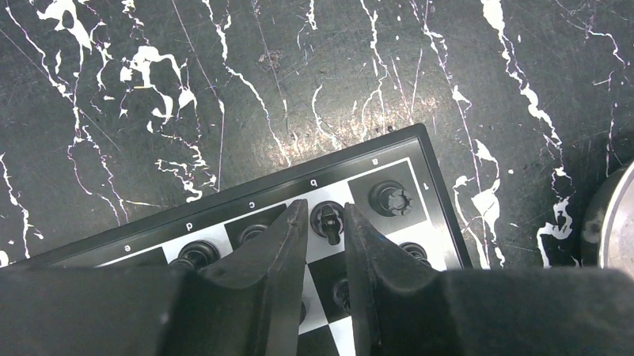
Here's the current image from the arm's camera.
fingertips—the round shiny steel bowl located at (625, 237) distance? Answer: 6.8 inches away.
